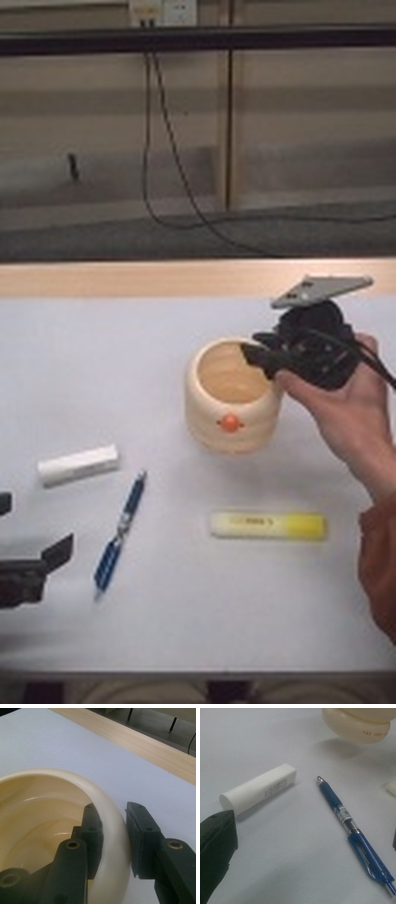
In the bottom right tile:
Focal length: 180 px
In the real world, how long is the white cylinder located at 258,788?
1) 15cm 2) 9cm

2) 9cm

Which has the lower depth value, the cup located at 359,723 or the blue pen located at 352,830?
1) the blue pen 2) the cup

1) the blue pen

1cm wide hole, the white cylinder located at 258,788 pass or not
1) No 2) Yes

1) No

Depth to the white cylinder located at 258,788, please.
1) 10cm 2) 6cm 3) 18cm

3) 18cm

